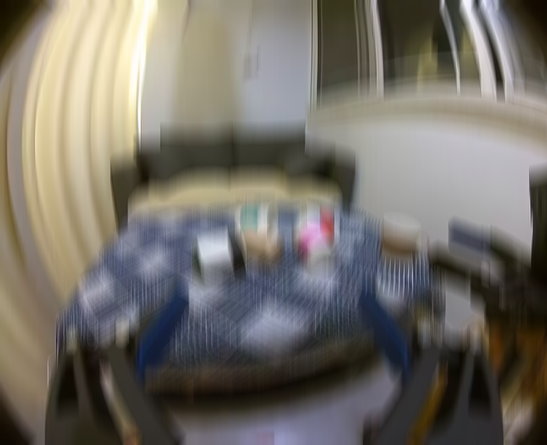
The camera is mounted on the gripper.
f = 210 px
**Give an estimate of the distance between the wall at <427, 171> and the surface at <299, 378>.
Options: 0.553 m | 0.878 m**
0.878 m

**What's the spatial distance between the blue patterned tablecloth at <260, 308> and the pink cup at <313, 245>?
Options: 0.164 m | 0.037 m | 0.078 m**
0.164 m

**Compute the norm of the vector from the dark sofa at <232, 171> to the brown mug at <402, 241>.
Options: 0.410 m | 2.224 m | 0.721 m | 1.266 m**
1.266 m

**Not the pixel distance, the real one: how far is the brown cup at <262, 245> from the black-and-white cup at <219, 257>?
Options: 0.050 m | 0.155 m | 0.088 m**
0.088 m

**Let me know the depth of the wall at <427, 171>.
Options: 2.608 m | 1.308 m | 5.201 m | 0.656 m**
0.656 m

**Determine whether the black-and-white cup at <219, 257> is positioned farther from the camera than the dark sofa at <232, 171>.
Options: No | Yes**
No

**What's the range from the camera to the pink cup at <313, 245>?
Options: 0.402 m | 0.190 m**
0.402 m

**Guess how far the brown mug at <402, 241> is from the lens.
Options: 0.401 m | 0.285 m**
0.401 m

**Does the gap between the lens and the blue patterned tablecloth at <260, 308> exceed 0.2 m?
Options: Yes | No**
Yes

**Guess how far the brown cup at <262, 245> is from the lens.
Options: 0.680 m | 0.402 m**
0.402 m

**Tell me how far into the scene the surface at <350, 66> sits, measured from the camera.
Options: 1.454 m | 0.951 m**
0.951 m

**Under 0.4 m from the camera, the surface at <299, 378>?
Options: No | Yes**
No

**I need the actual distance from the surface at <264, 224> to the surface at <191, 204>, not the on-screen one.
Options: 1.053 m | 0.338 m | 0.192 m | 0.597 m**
0.597 m

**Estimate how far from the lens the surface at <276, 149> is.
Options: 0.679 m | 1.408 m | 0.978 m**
1.408 m

